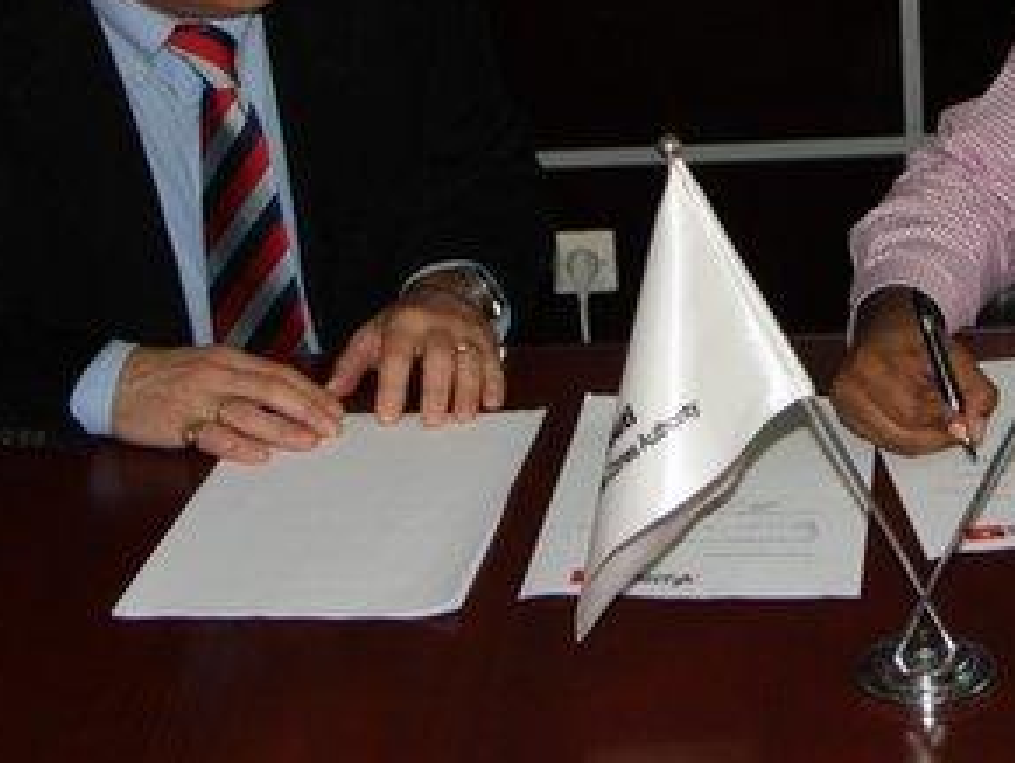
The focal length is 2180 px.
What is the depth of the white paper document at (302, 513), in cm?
152.6
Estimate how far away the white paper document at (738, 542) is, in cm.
149.0
